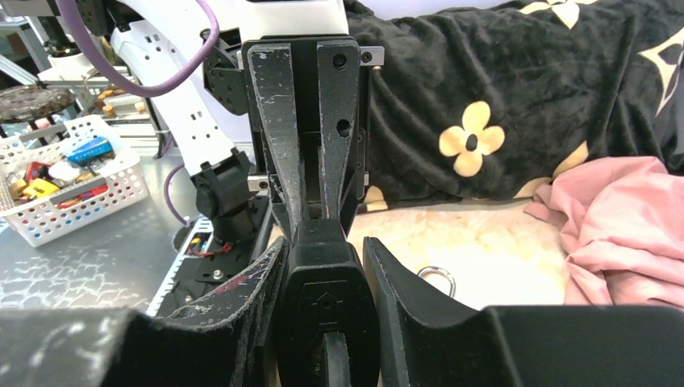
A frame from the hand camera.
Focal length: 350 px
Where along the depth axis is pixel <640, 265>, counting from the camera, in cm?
41.1 cm.
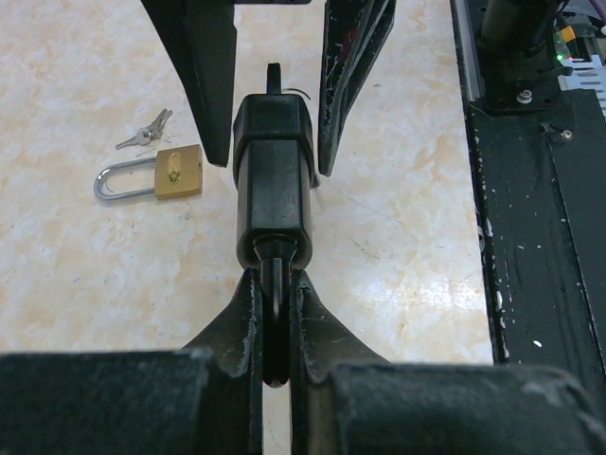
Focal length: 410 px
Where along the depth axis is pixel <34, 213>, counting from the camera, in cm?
41.4 cm.
